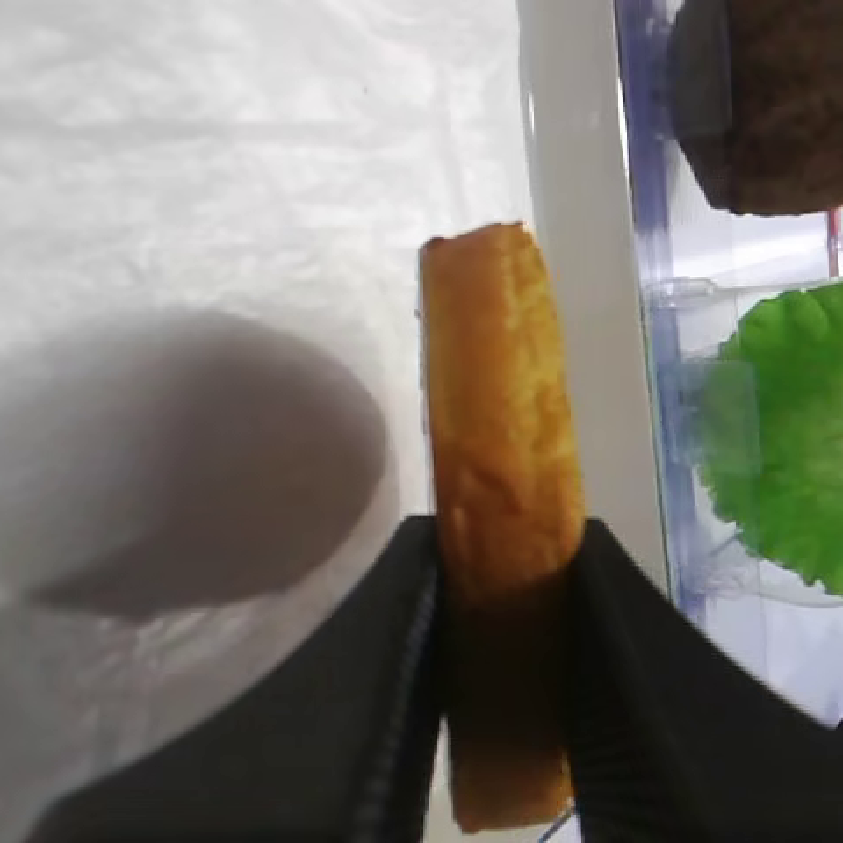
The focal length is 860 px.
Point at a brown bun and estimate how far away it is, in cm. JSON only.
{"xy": [503, 434], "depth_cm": 10.3}
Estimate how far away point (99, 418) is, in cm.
15.1
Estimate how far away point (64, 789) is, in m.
0.15
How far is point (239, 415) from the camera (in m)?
0.17
